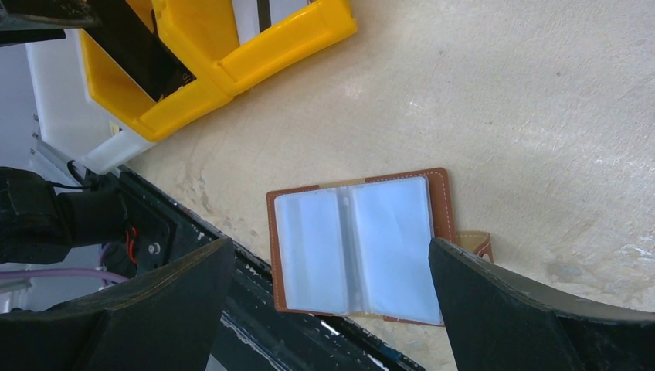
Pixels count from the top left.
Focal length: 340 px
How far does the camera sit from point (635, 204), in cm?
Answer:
16.9 centimetres
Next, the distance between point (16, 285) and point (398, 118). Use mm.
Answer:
735 millimetres
